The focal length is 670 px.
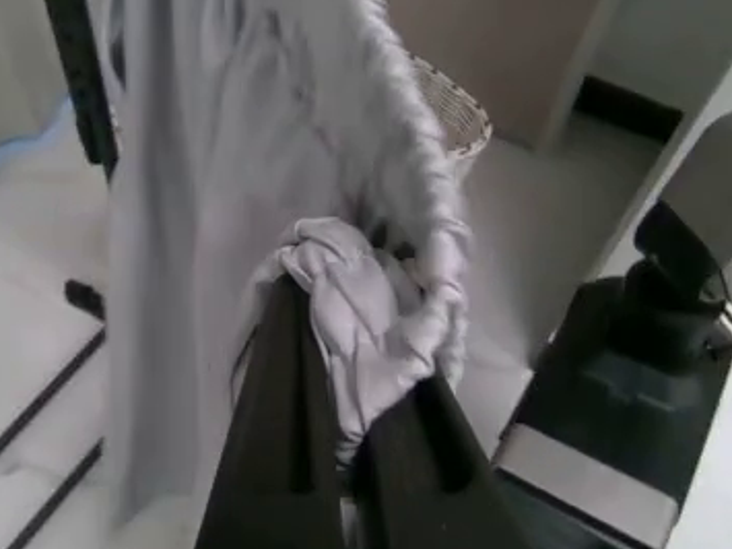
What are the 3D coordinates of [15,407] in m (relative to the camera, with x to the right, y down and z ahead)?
(-0.612, 0.233, 1.087)

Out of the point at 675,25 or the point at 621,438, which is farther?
the point at 675,25

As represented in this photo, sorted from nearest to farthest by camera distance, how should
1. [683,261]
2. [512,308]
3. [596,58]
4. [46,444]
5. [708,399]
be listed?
1. [683,261]
2. [708,399]
3. [46,444]
4. [512,308]
5. [596,58]

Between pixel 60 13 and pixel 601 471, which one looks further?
pixel 60 13

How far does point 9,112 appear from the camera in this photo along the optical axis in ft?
4.586

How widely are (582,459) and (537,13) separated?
1.145 m

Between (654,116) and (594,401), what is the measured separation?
1251 millimetres

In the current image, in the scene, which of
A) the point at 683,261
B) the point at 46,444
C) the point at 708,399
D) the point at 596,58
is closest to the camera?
the point at 683,261

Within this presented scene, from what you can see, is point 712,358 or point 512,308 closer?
point 712,358

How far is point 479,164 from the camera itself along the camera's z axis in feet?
5.315

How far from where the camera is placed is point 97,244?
1.330m

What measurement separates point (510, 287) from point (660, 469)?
80.6cm

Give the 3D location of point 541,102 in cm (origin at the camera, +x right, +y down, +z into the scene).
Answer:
(39.0, -38.9, 160.1)

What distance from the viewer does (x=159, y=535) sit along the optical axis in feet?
3.250

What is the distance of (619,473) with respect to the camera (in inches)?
23.34

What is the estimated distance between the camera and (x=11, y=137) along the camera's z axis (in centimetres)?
145.1

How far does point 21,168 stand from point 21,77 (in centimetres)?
20.3

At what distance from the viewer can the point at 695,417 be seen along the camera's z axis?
642 mm

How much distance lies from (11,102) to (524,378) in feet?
3.977

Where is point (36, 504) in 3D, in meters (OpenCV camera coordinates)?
(-0.527, 0.369, 0.991)

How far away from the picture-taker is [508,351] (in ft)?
4.250

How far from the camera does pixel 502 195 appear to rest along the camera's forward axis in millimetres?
1565

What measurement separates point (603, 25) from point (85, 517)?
1359 millimetres
